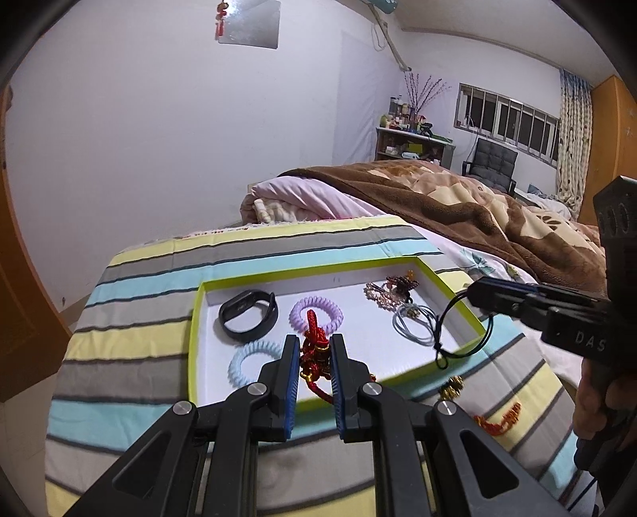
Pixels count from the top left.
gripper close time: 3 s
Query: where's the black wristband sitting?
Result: in the white tray with the green rim
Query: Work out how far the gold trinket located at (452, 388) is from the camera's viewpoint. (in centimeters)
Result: 18.3
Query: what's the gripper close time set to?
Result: The gripper close time is 3 s.
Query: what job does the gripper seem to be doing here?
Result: It seems to be picking up small accessories and sorting them into or out of a tray.
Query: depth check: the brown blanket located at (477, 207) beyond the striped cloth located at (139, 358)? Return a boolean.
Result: true
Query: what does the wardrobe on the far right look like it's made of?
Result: It looks like it's made of wood.
